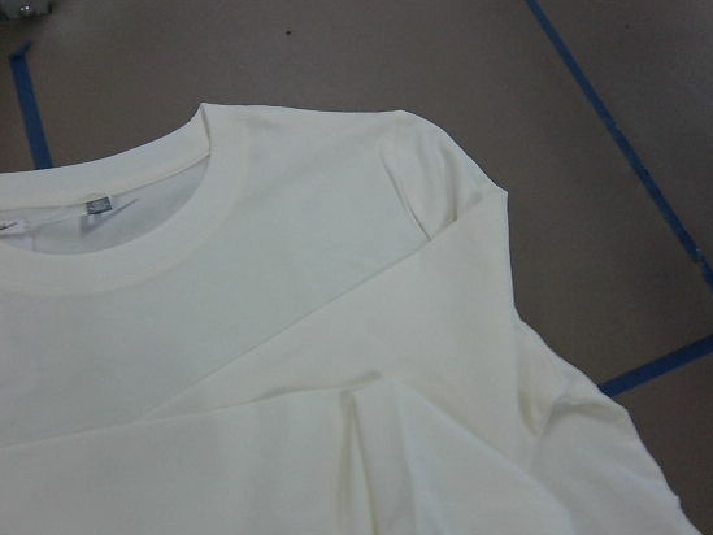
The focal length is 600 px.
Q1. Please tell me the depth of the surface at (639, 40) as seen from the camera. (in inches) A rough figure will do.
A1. 20 inches

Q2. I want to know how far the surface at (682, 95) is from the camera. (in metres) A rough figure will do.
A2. 0.49 metres

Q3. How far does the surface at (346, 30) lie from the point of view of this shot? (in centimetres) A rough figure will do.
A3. 46 centimetres

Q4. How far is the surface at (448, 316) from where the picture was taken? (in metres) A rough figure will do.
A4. 0.37 metres

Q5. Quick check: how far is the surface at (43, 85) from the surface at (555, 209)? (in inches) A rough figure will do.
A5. 14 inches

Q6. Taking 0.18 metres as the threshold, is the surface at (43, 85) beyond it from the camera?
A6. yes

